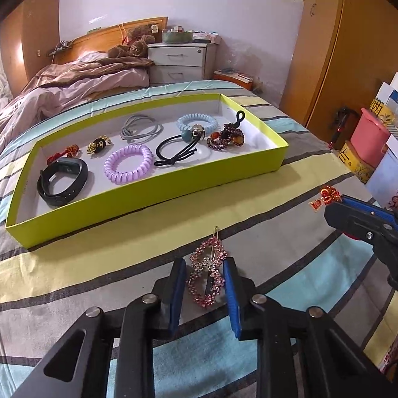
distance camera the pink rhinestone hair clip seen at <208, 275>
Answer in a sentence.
The pink rhinestone hair clip seen at <208, 275> lies at roughly 11.8cm from the camera.

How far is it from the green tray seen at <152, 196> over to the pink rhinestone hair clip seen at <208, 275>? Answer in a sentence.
Between the green tray seen at <152, 196> and the pink rhinestone hair clip seen at <208, 275>, the distance is 7.3cm.

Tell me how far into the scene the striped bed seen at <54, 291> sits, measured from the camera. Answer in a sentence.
The striped bed seen at <54, 291> has a depth from the camera of 9.9cm.

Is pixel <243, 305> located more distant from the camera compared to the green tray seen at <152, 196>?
Nope.

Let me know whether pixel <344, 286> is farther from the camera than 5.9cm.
Yep.

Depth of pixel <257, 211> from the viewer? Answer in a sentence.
From where the picture was taken, pixel <257, 211> is about 15.7cm away.

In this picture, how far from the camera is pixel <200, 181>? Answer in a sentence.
Measured from the camera, pixel <200, 181> is 15.5cm away.

